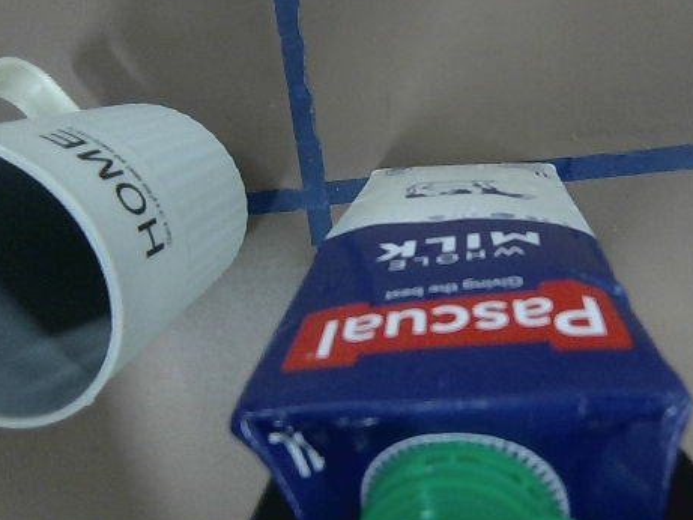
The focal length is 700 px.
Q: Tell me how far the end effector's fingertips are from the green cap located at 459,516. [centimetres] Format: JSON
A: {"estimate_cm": 6.5}
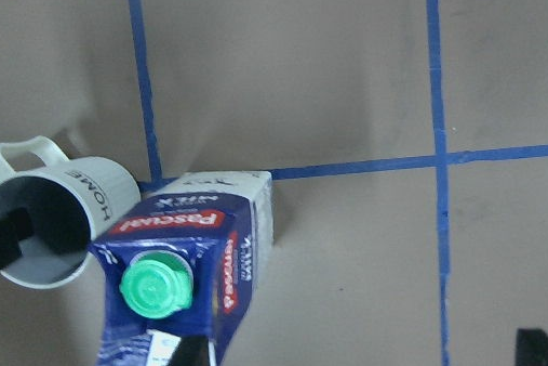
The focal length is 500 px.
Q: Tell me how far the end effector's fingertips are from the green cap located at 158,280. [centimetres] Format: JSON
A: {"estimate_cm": 12.1}
